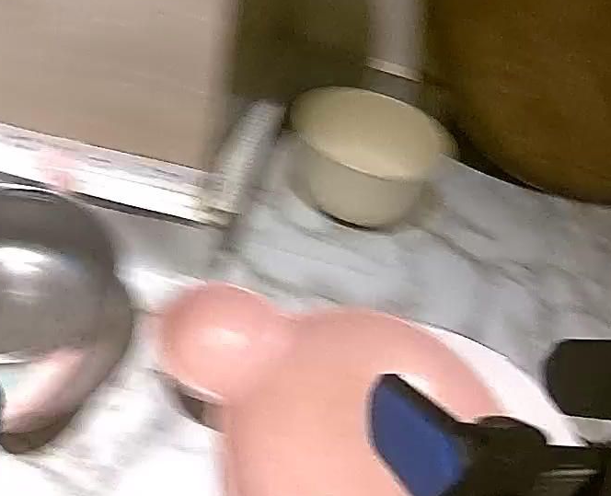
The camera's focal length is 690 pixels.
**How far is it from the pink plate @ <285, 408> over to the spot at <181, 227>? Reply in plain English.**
In the real scene, the pink plate @ <285, 408> and the spot at <181, 227> are separated by 13.0 centimetres, point to point.

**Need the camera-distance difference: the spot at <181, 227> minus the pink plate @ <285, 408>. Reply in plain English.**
The camera's distance to the spot at <181, 227> is greater than its distance to the pink plate @ <285, 408> by 7.0 centimetres.

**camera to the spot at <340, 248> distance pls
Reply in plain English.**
Measured from the camera, the spot at <340, 248> is 48.2 centimetres away.

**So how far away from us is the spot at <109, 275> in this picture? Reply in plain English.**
The camera is separated from the spot at <109, 275> by 32.5 centimetres.

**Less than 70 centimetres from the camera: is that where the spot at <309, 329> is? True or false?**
true

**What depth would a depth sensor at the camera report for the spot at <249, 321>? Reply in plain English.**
The spot at <249, 321> is at a depth of 34.7 centimetres.

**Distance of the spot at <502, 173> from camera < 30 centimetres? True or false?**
false

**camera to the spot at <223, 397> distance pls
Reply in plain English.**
The camera sees the spot at <223, 397> at a depth of 30.8 centimetres.

